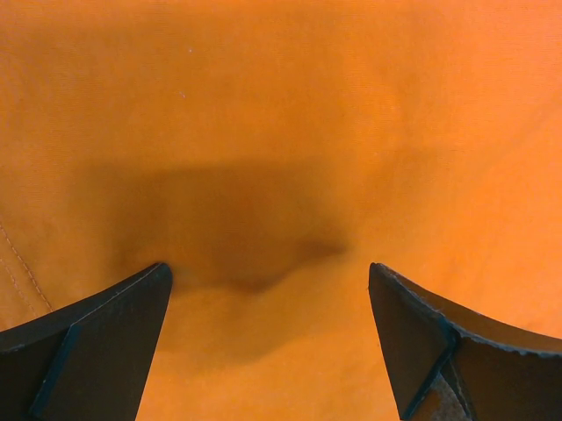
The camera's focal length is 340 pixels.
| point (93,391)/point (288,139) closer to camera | point (93,391) |
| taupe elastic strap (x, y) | taupe elastic strap not visible |
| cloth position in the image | (263,176) |
